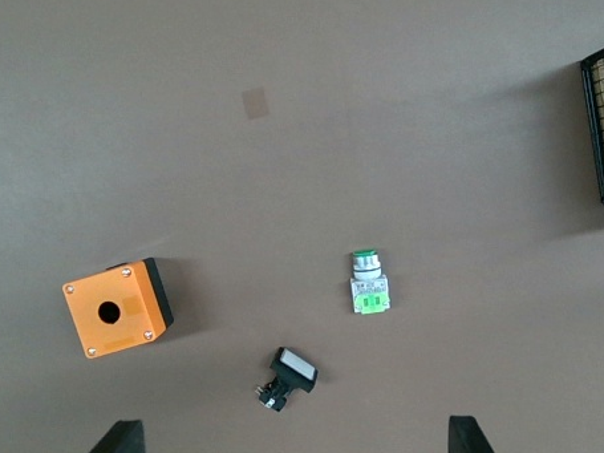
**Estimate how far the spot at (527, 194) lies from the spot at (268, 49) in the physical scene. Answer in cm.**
31.3

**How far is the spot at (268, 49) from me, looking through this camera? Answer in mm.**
537

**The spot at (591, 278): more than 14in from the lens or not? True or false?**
true

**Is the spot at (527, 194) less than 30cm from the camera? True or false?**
false

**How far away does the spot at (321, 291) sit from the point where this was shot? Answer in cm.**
55.5

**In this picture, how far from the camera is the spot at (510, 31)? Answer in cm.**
52.5

